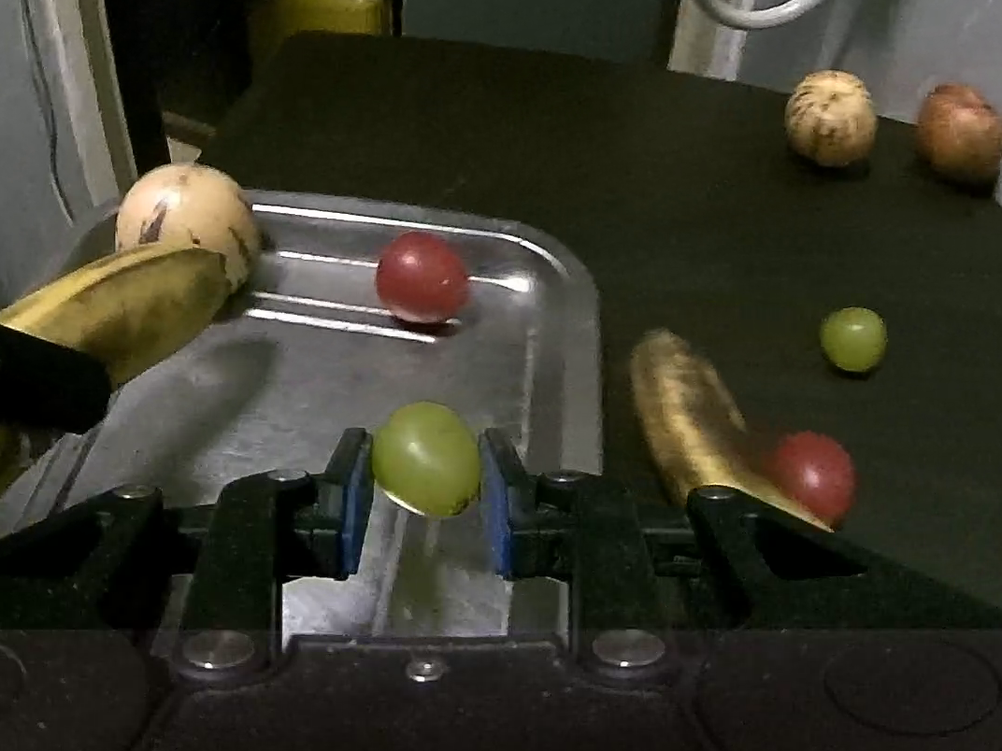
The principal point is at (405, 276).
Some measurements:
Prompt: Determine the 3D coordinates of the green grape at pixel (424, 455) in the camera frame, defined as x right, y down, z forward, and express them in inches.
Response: (0.0, 1.4, 5.4)

